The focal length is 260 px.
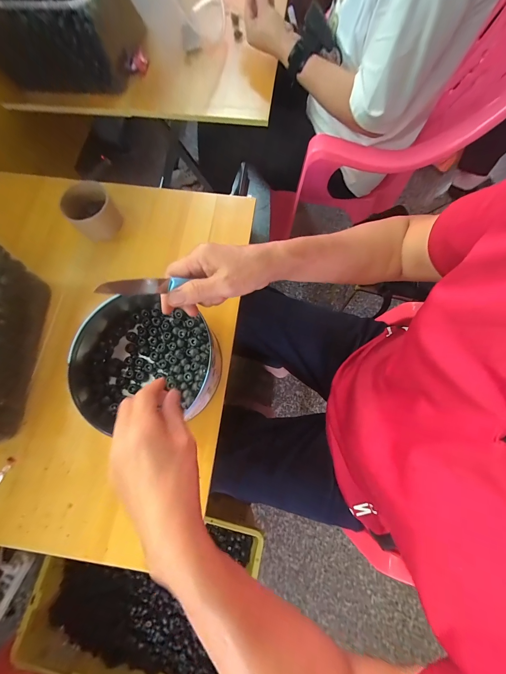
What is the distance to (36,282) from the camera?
40.9 centimetres

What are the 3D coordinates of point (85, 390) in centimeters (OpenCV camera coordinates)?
(-24.7, 7.9, 37.8)

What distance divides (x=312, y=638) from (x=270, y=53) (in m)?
0.91

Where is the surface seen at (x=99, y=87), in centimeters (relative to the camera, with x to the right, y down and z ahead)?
(-32.6, -53.2, 54.4)

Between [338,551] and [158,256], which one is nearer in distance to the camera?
[158,256]

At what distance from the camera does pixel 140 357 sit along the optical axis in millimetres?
391

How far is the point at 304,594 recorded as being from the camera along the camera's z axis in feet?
2.47

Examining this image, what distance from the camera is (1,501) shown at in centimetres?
34.8

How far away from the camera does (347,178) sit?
0.65 m

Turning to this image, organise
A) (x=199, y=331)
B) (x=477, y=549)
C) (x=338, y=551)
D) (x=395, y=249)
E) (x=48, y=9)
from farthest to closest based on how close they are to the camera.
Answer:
(x=338, y=551) → (x=48, y=9) → (x=199, y=331) → (x=395, y=249) → (x=477, y=549)

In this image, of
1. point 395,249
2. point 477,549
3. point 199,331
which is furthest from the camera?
point 199,331

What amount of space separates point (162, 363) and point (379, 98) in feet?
1.90

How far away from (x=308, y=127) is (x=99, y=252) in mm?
605

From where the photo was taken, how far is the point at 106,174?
4.024 ft

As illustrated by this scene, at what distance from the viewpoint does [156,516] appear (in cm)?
20.0

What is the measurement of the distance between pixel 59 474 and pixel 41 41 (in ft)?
2.53

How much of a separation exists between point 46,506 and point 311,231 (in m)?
1.19

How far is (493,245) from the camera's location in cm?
20.3

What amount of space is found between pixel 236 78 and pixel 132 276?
501 millimetres

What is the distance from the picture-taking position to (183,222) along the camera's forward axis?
0.48 m

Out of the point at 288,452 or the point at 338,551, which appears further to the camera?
the point at 338,551

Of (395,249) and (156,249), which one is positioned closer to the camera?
(395,249)

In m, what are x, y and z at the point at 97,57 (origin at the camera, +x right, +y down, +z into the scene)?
(-0.301, -0.543, 0.496)
